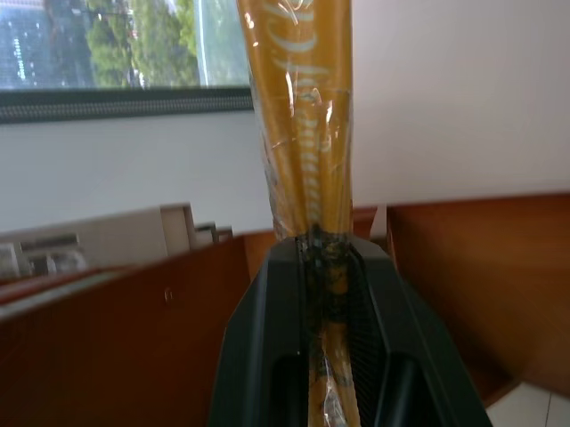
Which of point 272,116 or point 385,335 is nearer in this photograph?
point 385,335

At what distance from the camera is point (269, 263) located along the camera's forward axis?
0.246 ft

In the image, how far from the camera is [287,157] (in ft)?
0.285

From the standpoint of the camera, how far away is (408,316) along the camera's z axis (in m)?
0.065

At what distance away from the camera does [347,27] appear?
0.286 feet

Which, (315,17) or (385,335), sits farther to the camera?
(315,17)

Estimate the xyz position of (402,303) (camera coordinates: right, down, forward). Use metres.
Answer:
(0.023, 0.017, 0.067)

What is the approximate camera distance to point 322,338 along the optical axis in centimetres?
8.8

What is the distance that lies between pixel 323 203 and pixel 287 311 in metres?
0.032

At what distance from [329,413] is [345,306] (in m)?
0.033

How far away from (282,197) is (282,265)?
0.022 meters

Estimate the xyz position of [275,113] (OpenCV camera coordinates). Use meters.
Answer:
(-0.002, -0.025, 0.086)

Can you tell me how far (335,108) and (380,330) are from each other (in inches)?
2.04

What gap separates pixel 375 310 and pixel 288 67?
0.193 ft

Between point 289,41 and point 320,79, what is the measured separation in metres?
0.012

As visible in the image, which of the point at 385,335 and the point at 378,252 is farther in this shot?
the point at 378,252

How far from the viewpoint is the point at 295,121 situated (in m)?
0.085

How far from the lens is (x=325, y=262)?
8.4 cm

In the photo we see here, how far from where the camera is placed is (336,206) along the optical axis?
0.284ft

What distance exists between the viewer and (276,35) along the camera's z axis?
0.274 ft

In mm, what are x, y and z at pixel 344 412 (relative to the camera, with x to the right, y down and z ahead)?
(16, 53, 93)
